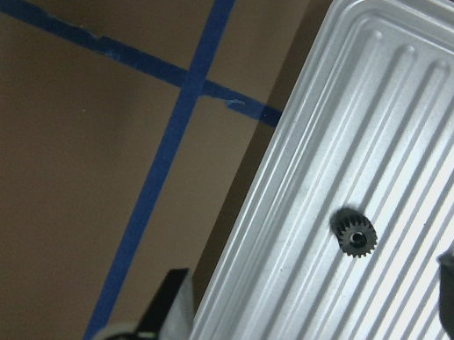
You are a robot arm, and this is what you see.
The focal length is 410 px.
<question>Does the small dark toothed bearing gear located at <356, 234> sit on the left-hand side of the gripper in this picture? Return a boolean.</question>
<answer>false</answer>
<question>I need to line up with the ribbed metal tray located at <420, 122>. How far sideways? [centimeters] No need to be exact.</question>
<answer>About 6 cm to the right.</answer>
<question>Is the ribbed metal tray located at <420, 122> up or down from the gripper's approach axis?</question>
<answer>You'd move up.</answer>
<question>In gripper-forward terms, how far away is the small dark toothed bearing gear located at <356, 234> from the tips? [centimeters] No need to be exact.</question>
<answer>Around 7 cm to go.</answer>
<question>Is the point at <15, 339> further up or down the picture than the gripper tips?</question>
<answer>In the picture, the point at <15, 339> appears further down.</answer>
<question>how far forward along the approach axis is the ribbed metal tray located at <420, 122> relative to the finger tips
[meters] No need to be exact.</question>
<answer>About 0.07 m, forward only.</answer>
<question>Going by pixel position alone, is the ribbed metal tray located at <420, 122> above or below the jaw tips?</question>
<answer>In the photo, the ribbed metal tray located at <420, 122> is above the jaw tips.</answer>
